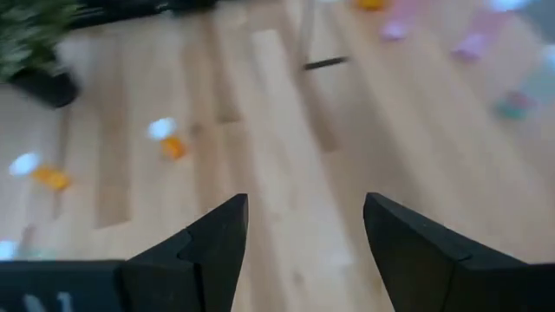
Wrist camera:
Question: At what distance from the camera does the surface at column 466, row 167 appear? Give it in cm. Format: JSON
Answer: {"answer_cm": 21.9}

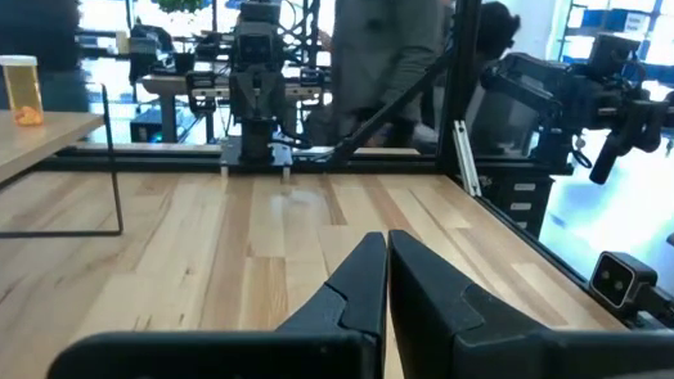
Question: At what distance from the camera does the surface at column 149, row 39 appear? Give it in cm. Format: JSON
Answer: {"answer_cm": 361.8}

